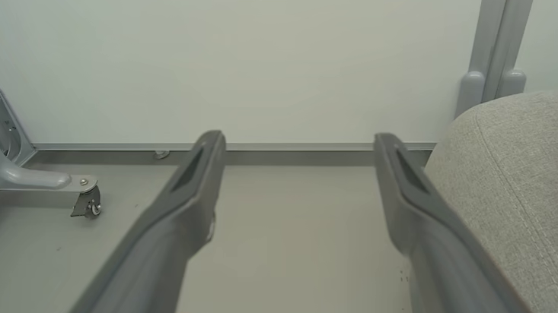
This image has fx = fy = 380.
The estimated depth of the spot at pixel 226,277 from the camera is 66.5cm.
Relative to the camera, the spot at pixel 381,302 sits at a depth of 59.6cm.
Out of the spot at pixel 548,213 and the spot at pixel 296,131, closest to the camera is the spot at pixel 548,213.
